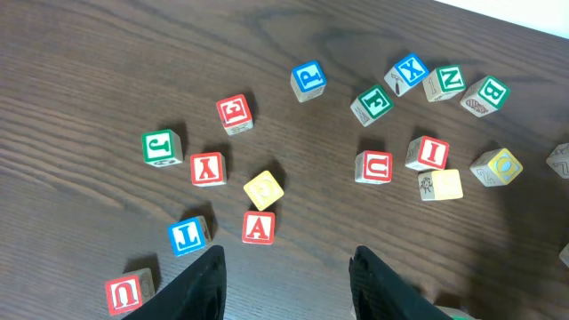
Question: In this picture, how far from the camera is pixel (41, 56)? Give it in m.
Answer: 0.326 metres

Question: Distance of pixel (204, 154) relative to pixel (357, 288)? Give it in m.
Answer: 0.230 metres

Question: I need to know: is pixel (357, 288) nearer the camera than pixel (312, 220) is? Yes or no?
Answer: Yes

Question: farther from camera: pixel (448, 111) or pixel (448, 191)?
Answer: Pixel (448, 111)

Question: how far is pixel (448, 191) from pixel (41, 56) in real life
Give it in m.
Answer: 0.472 metres

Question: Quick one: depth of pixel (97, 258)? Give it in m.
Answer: 0.295 metres

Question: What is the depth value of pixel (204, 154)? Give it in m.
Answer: 0.287 metres

